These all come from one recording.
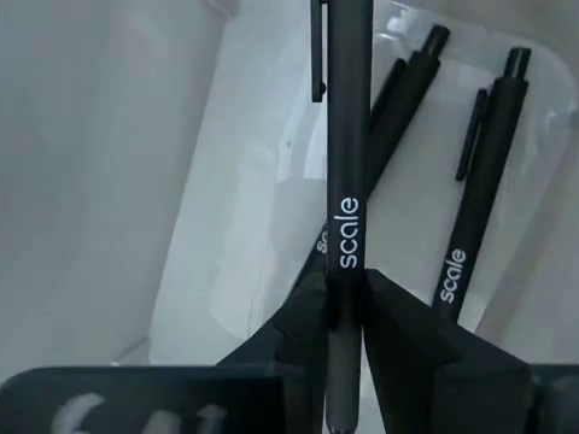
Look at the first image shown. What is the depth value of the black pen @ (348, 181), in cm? 8.9 centimetres
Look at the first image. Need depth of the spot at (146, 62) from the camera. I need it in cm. 13.6 centimetres
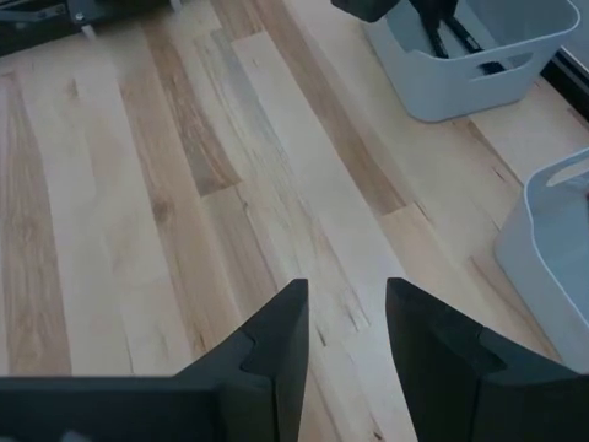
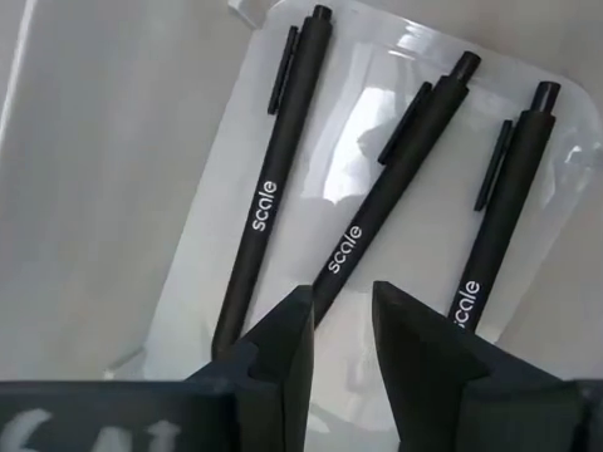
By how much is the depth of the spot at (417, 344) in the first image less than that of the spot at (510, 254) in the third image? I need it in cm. 7.4 centimetres
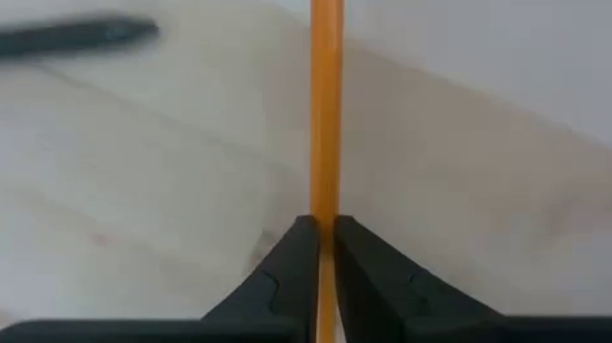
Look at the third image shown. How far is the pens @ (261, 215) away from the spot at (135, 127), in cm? 5.2 centimetres
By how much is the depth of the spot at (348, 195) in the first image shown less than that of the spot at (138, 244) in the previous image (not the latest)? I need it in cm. 5.8 centimetres
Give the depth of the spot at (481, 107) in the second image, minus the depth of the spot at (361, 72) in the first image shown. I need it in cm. 28.1 centimetres
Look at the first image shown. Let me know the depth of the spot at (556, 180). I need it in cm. 12.7 centimetres
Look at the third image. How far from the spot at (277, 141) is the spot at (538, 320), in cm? 11.1 centimetres
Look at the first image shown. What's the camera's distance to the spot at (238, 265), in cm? 16.2 centimetres
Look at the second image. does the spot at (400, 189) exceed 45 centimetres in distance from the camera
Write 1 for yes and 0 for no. 0
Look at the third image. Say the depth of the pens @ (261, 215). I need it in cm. 15.1 centimetres
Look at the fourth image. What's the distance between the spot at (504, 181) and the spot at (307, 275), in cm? 7.8 centimetres
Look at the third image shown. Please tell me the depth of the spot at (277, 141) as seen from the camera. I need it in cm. 14.6 centimetres
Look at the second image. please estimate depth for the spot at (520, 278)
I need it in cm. 27.9 centimetres
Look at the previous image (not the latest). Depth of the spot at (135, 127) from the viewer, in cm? 12.6 centimetres
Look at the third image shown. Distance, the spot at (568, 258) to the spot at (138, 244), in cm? 14.9 centimetres
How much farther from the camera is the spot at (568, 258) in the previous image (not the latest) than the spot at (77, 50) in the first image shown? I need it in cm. 2.4 centimetres
